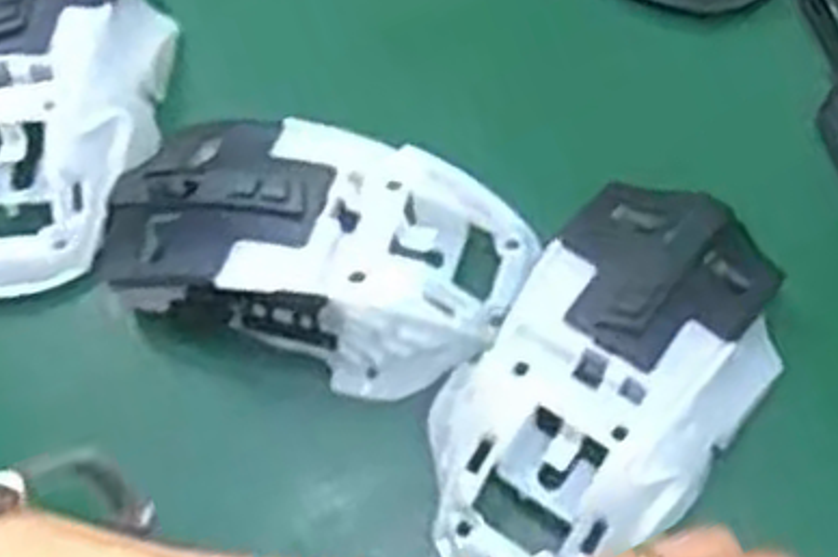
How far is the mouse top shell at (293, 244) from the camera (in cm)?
36.9
